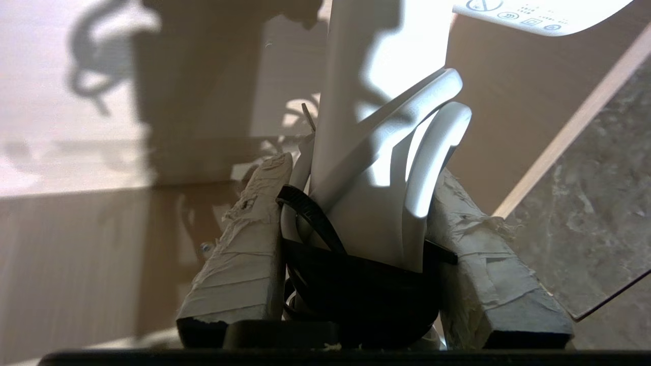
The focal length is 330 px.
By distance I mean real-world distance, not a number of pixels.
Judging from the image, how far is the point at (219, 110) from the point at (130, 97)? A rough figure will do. 6 centimeters
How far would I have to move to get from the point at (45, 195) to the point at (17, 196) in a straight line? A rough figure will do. 2 centimeters
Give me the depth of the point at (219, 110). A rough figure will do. 25 centimeters
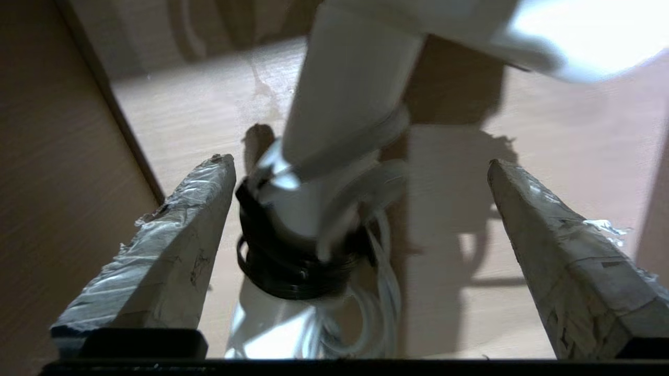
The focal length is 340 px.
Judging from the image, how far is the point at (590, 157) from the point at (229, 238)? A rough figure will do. 20 centimeters
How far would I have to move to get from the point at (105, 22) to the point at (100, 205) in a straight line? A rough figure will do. 8 centimeters
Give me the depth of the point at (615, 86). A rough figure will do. 16 centimeters
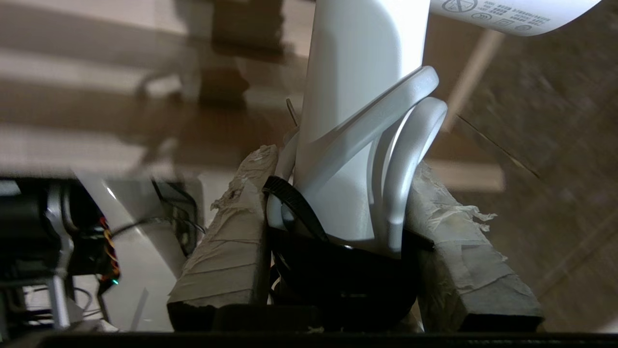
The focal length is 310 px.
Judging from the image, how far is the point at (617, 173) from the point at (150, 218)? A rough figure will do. 62 centimeters
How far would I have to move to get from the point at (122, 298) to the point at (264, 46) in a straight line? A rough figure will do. 55 centimeters
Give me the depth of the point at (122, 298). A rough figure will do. 60 centimeters
